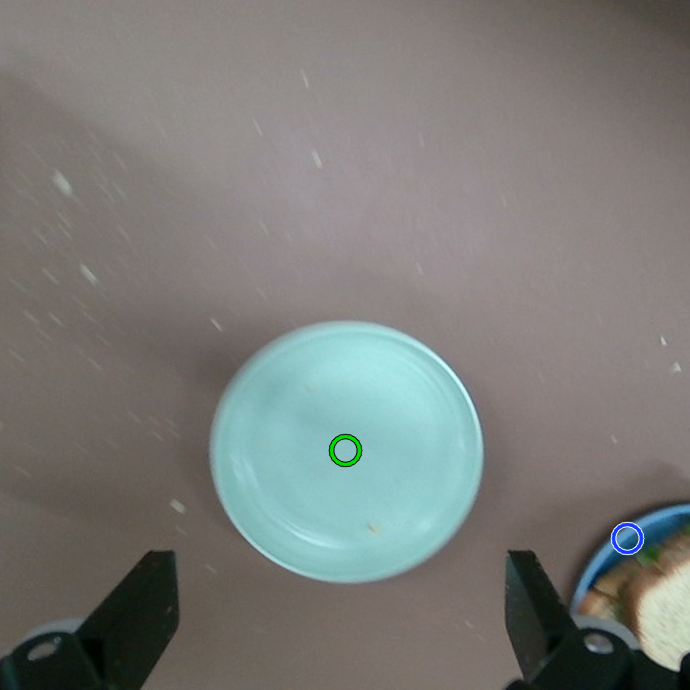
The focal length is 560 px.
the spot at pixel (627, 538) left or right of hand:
right
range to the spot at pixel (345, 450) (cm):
43.5
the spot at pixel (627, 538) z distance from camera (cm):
44.8
